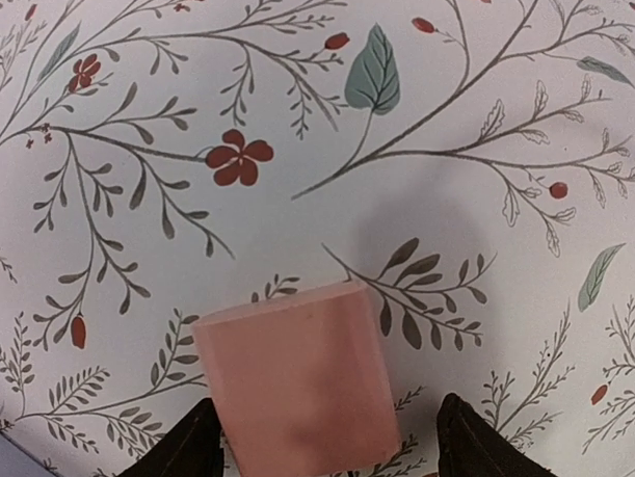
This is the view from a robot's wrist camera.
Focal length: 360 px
> Estimate the distance from the camera to the spot at pixel x=527, y=72. Measure in millimeters. Use a full sentence.
From where the picture was taken, the spot at pixel x=527, y=72 is about 100 mm away.
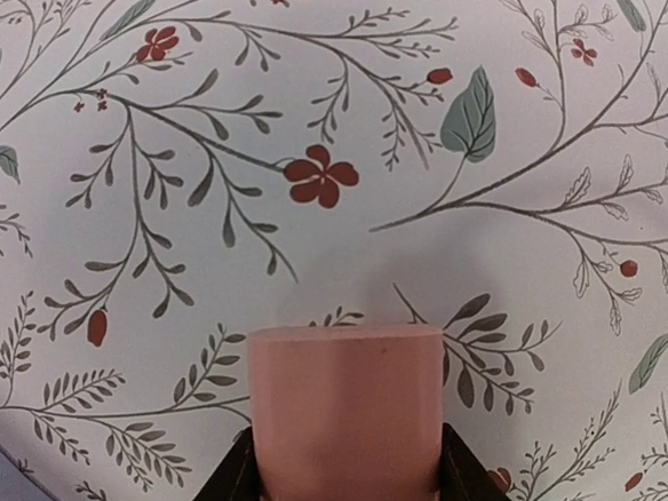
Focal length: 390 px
> Estimate the distance from the camera to the spot at pixel x=627, y=271. Measure in millimeters. Use a full sentence.
From where the picture was taken, the spot at pixel x=627, y=271 is about 102 mm away.
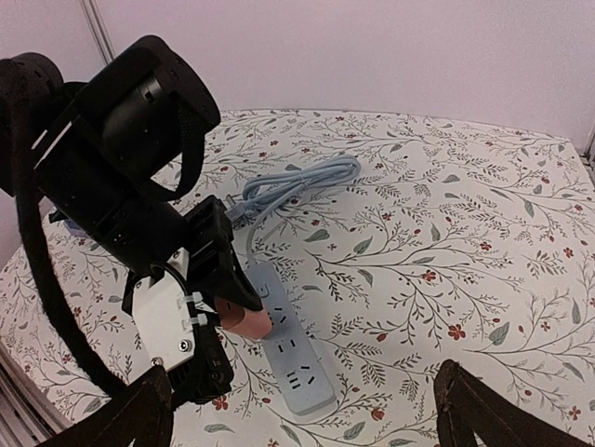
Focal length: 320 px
> Estimate the distance from the camera to the spot at pixel x=293, y=294. Measure in millimeters. Use a full sentence.
From where the picture was taken, the spot at pixel x=293, y=294 is about 357 mm away.
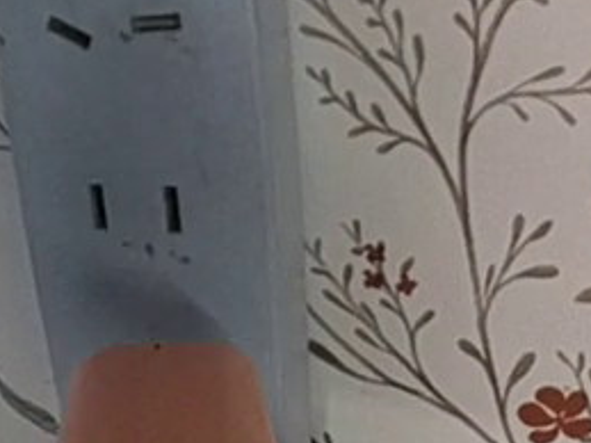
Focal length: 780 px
> Estimate the distance from the camera to the spot at pixel x=551, y=222. Measure in millimeters. Use a full sentence.
From where the picture was taken, the spot at pixel x=551, y=222 is about 134 mm away.
